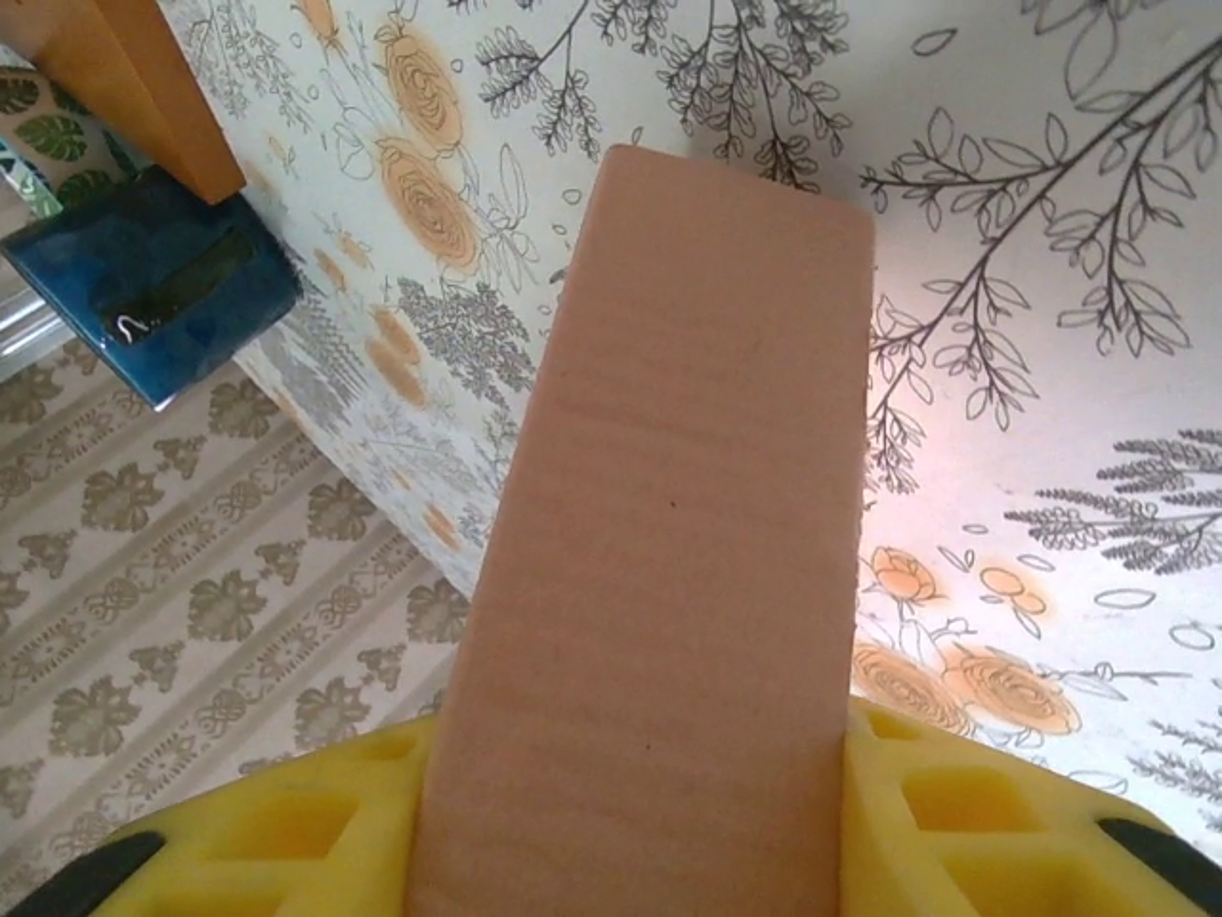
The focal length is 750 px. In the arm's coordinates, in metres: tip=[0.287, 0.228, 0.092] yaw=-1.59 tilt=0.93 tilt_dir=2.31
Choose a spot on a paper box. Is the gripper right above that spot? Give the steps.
Paper box: pixel (680, 554)
Where the gripper would land: (955, 369)
Gap right in the picture ≈ -0.006 m
Gap up in the picture ≈ 0.022 m (measured parallel to the ground, though from here the point appears below the landing spot)
Picture right, in the arm's axes = (cos(yaw), sin(yaw)) = (cos(-1.59), sin(-1.59)) = (-0.019, -1.000)
Picture up, in the arm's axes = (-sin(yaw), cos(yaw)) = (1.000, -0.019)
Move = gap right × picture right + gap up × picture up = -0.006 × (-0.019, -1.000) + 0.022 × (1.000, -0.019) = (0.022, 0.006) m
Goal = tip + move = (0.287, 0.228) + (0.022, 0.006) = (0.309, 0.234) m
Length of the move = √(0.022² + 0.006²) = 0.023 m
Lined up (within 0.02 m)? 0.023 ≥ 0.02, so no
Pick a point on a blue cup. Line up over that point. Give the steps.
Blue cup: pixel (165, 287)
Where the gripper would land: (955, 369)
Gap right in the picture ≈ -0.265 m
Gap up in the picture ≈ -0.116 m (measured parallel to the ground, though from here the point appears above the landing spot)
Picture right, in the arm's axes = (cos(yaw), sin(yaw)) = (cos(-1.59), sin(-1.59)) = (-0.019, -1.000)
Picture up, in the arm's axes = (-sin(yaw), cos(yaw)) = (1.000, -0.019)
Move = gap right × picture right + gap up × picture up = -0.265 × (-0.019, -1.000) + (-0.116) × (1.000, -0.019) = (-0.111, 0.267) m
Goal = tip + move = (0.287, 0.228) + (-0.111, 0.267) = (0.176, 0.495) m
Length of the move = √((-0.111)² + 0.267²) = 0.289 m
Lined up to begin with (within 0.02 m)? 0.289 ≥ 0.02, so no
